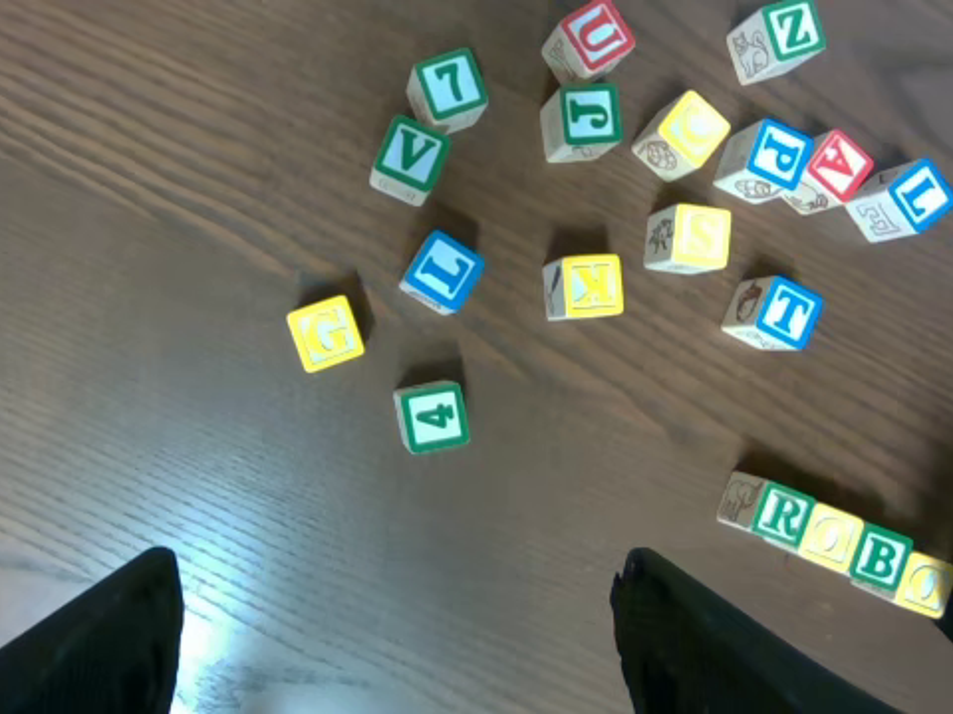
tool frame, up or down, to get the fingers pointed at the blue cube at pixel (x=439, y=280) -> down
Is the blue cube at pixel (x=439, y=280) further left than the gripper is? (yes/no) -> no
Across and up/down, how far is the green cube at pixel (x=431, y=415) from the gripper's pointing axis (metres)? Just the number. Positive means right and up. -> 0.019, -0.091
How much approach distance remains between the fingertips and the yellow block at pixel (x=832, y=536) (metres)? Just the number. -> 0.191
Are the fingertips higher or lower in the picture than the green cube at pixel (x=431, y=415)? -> lower
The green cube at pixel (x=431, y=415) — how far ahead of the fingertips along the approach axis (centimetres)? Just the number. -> 19.9
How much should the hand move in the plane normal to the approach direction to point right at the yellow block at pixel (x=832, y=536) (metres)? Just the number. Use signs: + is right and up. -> 0.232, -0.160
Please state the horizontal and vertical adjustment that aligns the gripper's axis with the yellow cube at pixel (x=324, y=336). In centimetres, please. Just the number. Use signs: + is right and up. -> -3.3, -5.4
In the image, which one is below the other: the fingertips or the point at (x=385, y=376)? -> the fingertips
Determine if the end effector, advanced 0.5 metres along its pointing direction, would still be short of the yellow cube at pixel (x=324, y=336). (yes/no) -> no
